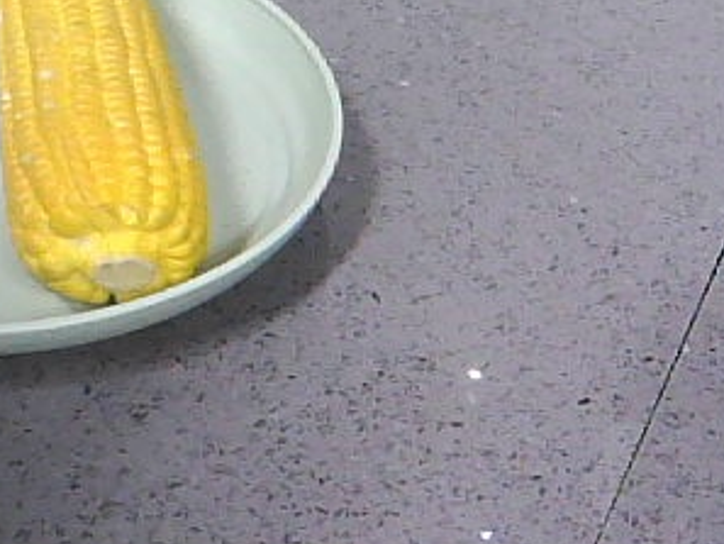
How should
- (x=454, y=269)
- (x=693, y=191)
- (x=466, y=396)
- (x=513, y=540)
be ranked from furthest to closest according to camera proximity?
(x=693, y=191)
(x=454, y=269)
(x=466, y=396)
(x=513, y=540)

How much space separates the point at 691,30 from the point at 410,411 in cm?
25.4

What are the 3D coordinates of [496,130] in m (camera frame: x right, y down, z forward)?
(0.049, -0.052, 0.440)

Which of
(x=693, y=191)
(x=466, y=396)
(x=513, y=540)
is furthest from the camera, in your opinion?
(x=693, y=191)

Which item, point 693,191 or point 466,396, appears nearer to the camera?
point 466,396

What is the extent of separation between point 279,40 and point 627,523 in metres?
0.205

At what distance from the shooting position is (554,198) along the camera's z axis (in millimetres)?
414

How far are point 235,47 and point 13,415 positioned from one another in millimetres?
160

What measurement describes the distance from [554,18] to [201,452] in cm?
26.5

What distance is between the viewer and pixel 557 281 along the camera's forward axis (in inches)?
15.06

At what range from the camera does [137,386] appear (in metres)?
0.336

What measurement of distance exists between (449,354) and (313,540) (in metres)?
0.077

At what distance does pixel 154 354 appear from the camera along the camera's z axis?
0.345 m

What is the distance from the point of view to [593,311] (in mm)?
373

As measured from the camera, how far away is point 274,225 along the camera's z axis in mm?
363

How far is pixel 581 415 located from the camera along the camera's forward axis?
1.117 ft

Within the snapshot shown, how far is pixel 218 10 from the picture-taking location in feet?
1.424

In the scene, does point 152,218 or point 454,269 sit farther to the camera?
point 454,269

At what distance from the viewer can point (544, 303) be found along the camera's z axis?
0.374 m

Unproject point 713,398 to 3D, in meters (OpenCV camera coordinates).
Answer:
(0.105, 0.038, 0.350)

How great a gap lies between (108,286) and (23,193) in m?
0.034

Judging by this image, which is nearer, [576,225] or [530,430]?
[530,430]

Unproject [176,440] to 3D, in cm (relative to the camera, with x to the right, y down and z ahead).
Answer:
(-4.8, 4.4, 32.4)
